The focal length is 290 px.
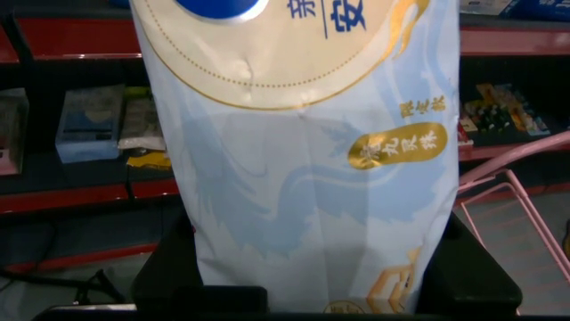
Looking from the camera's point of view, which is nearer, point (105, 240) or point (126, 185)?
point (126, 185)

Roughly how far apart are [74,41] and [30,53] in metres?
0.052

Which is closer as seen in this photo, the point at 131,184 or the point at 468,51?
the point at 468,51

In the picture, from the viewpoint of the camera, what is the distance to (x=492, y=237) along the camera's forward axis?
1.325 m

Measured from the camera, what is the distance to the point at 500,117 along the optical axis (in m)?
0.930

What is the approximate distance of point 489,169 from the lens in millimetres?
490

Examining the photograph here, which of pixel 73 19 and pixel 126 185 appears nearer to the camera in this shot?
pixel 73 19

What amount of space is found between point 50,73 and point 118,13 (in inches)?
22.28

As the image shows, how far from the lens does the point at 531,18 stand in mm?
455

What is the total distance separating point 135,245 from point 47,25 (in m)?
0.856

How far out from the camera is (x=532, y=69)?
1.020m

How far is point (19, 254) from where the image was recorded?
915 mm

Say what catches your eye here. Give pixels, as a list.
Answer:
- pink wire cart [525,215]
- pale blue pack [303,160]

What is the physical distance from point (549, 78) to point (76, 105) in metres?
1.470

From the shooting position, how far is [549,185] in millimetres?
1292

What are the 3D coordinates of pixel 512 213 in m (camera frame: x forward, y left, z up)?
(1.370, -1.082, -0.243)

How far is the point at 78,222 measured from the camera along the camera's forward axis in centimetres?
98.6

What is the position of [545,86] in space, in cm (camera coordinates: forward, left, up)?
(100.9, -91.2, 26.1)
